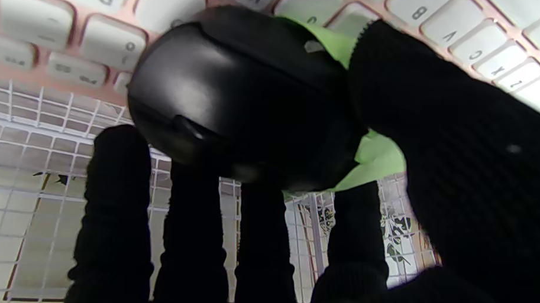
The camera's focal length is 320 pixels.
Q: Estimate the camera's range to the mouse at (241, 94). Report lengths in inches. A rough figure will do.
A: 4 in
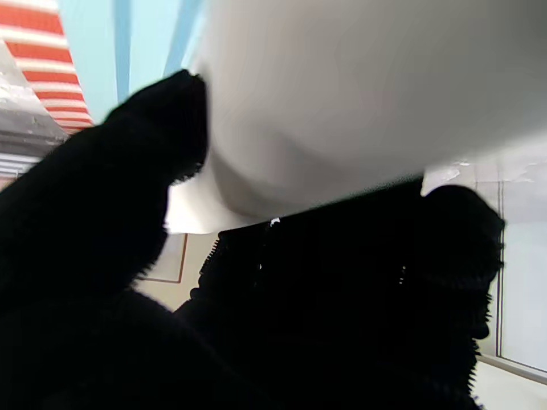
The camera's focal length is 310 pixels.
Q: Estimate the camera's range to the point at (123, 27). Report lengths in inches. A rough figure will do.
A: 4 in
